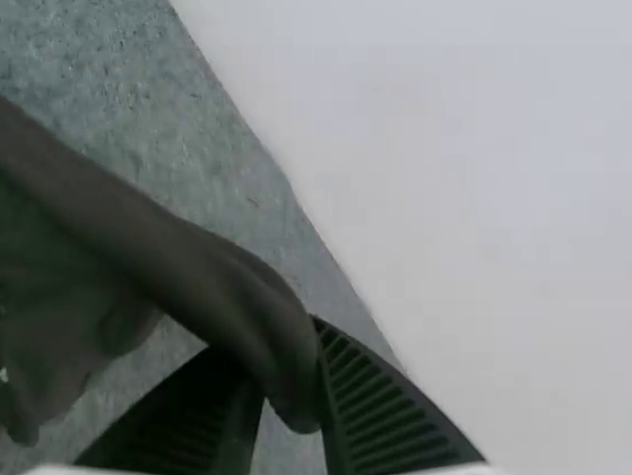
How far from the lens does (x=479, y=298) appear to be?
420 millimetres

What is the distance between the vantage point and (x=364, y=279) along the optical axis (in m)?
0.47

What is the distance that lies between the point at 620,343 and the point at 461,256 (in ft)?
0.44

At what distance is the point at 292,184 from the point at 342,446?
0.35 metres

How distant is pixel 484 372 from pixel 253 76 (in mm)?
342

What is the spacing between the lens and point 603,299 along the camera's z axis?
1.194 feet

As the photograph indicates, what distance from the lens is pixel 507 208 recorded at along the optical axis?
35.0cm

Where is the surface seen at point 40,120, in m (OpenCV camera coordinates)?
(-0.151, -0.064, 0.282)

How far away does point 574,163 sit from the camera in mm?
306

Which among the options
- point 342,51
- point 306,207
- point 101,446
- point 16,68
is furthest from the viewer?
point 306,207

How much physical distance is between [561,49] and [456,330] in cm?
27.1

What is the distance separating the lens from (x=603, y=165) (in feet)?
0.98

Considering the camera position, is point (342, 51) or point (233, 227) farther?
point (233, 227)

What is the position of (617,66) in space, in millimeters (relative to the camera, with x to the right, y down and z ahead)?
(157, -89, 261)

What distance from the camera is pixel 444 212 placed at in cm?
37.6

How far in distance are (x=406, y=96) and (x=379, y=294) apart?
0.695 ft

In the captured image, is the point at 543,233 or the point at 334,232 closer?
the point at 543,233

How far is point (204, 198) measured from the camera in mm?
359

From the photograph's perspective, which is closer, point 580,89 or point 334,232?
point 580,89

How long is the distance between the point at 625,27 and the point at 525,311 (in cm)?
22.8

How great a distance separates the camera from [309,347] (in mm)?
114

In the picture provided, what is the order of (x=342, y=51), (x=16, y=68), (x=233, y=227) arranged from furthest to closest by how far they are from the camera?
(x=233, y=227) > (x=342, y=51) > (x=16, y=68)

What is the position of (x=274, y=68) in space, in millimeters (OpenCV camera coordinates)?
(-29, -118, 355)
